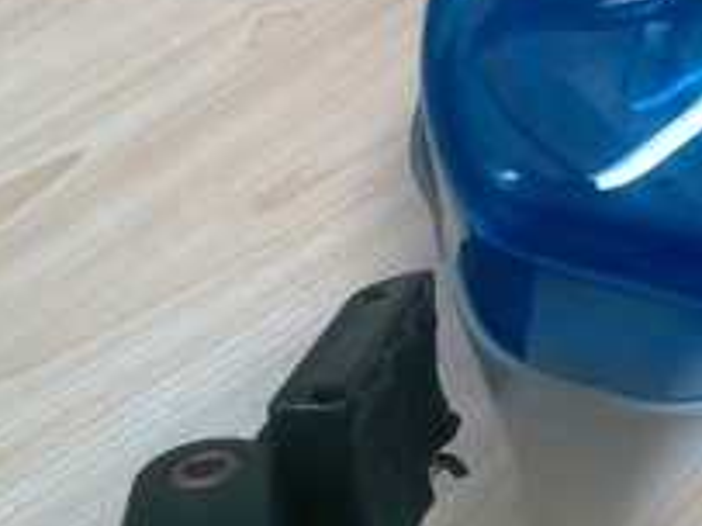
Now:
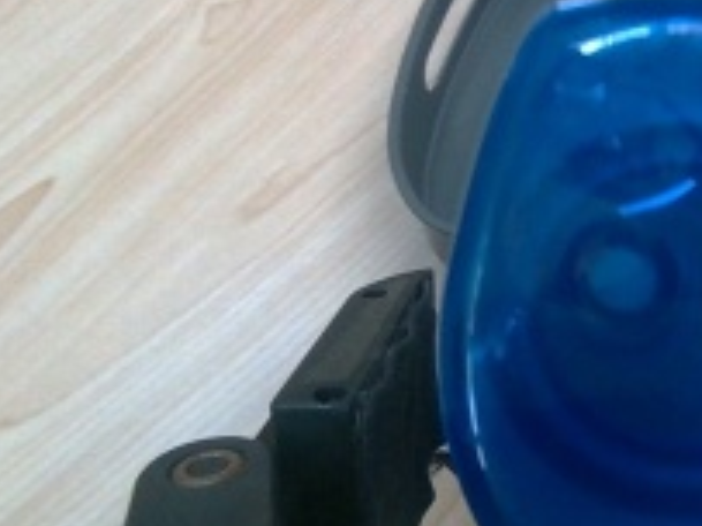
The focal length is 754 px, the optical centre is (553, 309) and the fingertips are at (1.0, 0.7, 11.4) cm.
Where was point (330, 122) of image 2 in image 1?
[358, 129]
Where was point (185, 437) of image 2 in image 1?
[162, 413]
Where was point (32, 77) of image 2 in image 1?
[82, 60]
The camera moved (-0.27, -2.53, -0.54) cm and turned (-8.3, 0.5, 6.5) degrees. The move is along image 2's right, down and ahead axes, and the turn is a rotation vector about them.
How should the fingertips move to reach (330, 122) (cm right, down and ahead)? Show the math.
Match in image 1: (358, 129)
Lens distortion: small
Corrected for the turn = (358, 129) rotated by (8.3, -0.5, -6.5) degrees = (316, 33)
Parallax in y = 33 - 122 = -89 px
Pixels from centre = 33 - 309 = -276 px
Depth = (focal length × move down - pixels from centre × move ahead) / parallax = (754 × (-2.53) - (-276) × (-0.54)) / (-89) = (-1907.62 - 149.04) / (-89) = -2056.66 / (-89) = 23.1 cm
Right of the camera = (x - centre x) × depth / focal length = (330 - 553) × 23.1 / 754 = -6.8 cm
Down from the camera = (y - centre y) × depth / focal length = (122 - 309) × 23.1 / 754 = -5.7 cm
Offset = (right, down, depth) - fingertips = (-6.8, -5.7, 23.1) - (1.0, 0.7, 11.4) = (-7.8, -6.4, 11.7) cm
Between the fingers? no
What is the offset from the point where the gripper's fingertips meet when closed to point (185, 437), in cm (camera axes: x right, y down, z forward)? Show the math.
Match in image 1: (162, 413)
Lens distortion: small
Corrected for the turn = (162, 413) rotated by (8.3, -0.5, -6.5) degrees = (167, 347)
Parallax in y = 347 - 437 = -90 px
Pixels from centre = 347 - 309 = 38 px
Depth = (focal length × move down - pixels from centre × move ahead) / parallax = (754 × (-2.53) - 38 × (-0.54)) / (-90) = (-1907.62 - (-20.52)) / (-90) = -1887.1 / (-90) = 21.0 cm
Right of the camera = (x - centre x) × depth / focal length = (185 - 553) × 21.0 / 754 = -10.2 cm
Down from the camera = (y - centre y) × depth / focal length = (437 - 309) × 21.0 / 754 = 3.6 cm
Offset = (right, down, depth) - fingertips = (-10.2, 3.6, 21.0) - (1.0, 0.7, 11.4) = (-11.2, 2.9, 9.6) cm
Between the fingers? no
